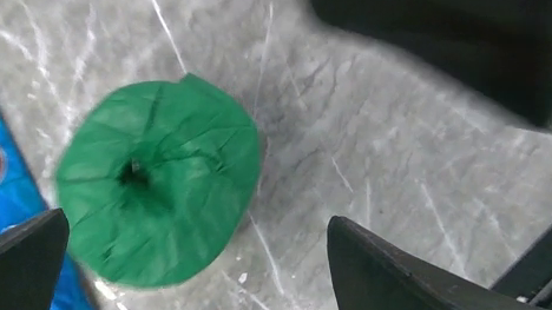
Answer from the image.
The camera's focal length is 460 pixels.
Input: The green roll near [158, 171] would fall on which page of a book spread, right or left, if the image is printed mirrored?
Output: right
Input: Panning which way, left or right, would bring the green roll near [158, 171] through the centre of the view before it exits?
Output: left
